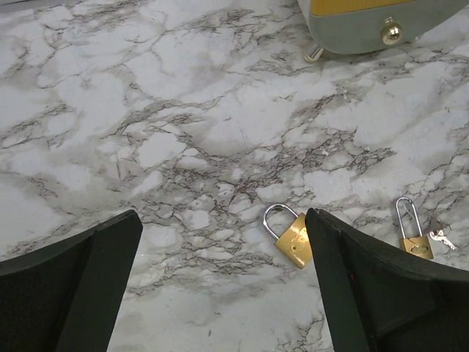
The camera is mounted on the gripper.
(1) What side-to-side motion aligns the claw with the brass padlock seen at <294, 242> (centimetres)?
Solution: 6.8 cm right
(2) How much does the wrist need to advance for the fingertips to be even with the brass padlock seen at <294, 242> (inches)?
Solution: about 2.5 in
